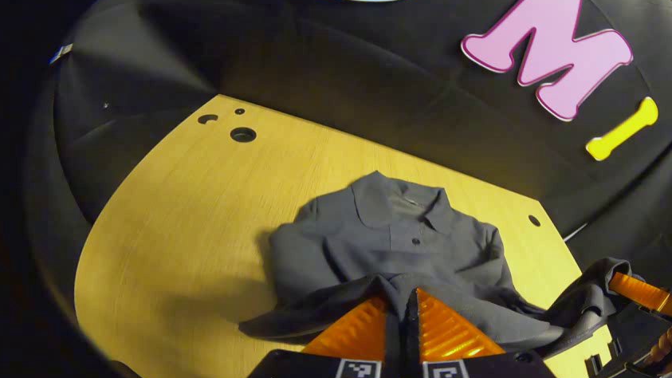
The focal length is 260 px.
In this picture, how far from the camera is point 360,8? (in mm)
Roughly 334 mm.
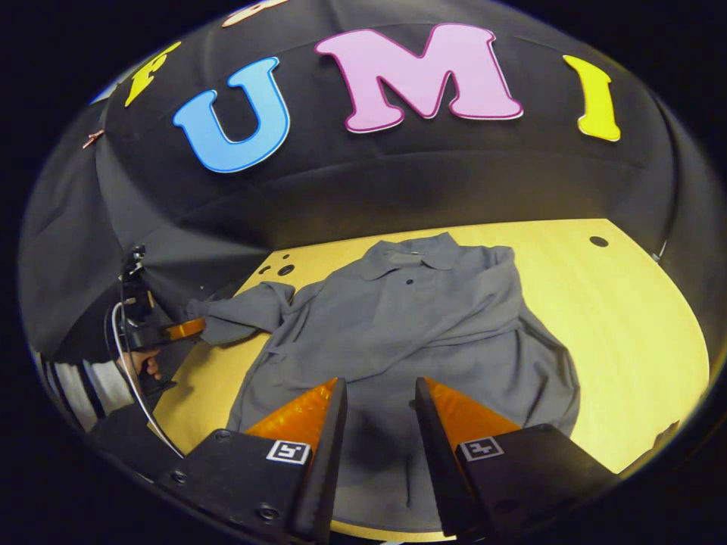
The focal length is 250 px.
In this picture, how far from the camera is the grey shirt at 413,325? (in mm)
Roughly 360 mm.
